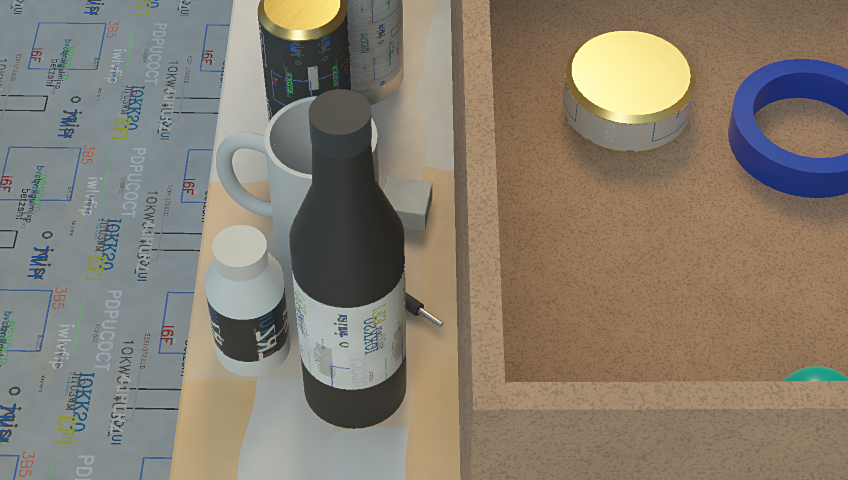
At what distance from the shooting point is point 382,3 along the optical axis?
1.054 metres

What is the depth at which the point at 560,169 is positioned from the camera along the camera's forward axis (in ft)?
3.539

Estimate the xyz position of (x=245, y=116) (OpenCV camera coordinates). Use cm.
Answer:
(-11.9, -8.2, 111.3)

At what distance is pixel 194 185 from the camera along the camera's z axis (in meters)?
2.294

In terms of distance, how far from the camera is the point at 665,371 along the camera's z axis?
38.52 inches

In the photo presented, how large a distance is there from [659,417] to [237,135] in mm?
372

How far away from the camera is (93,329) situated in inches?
84.22

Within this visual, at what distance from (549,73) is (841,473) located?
1.502ft

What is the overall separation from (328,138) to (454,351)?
0.785 ft

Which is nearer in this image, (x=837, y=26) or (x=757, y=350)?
(x=757, y=350)

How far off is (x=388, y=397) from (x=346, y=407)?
2.5cm

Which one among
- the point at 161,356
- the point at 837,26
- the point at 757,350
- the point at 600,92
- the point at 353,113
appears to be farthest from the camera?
the point at 161,356

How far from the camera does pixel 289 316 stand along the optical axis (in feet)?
3.306

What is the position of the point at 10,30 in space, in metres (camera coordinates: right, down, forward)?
(-0.616, -0.312, 2.488)

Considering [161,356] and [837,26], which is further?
[161,356]

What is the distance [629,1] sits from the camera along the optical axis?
117.9 centimetres

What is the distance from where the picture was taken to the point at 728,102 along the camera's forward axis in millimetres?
1117
